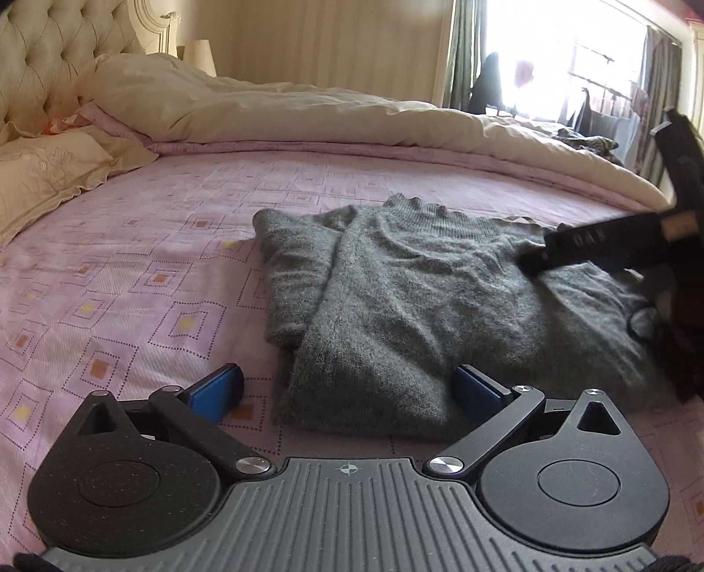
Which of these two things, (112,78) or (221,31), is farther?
(221,31)

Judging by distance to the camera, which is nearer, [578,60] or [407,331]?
[407,331]

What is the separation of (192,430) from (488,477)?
6.9cm

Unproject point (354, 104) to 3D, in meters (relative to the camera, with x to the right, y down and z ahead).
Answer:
(0.011, -0.366, 0.555)

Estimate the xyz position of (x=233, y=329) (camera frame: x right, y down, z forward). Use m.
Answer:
(-0.061, 0.018, 0.165)

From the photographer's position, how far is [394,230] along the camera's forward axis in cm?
25.5

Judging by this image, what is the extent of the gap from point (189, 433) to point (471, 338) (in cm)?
12.7

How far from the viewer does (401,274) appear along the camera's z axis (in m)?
0.191

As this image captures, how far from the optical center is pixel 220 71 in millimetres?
1689

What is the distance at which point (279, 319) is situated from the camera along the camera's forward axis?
0.145 meters

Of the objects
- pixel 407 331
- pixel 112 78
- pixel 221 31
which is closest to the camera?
pixel 407 331

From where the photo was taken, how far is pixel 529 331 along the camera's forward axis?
0.154 m

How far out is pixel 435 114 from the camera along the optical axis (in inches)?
21.92

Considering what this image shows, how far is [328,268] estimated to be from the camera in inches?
7.12

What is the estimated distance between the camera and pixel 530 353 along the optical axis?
14.2 cm

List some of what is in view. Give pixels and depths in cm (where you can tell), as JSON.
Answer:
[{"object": "tufted headboard", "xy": [57, 57]}, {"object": "grey knitted sweater", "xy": [418, 299], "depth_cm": 17.2}, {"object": "pink patterned bedsheet", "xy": [132, 273], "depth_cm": 19.9}, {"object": "cream duvet", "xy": [308, 110], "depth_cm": 53.1}]

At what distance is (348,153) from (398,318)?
0.492 meters

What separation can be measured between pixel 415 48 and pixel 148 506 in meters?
2.204
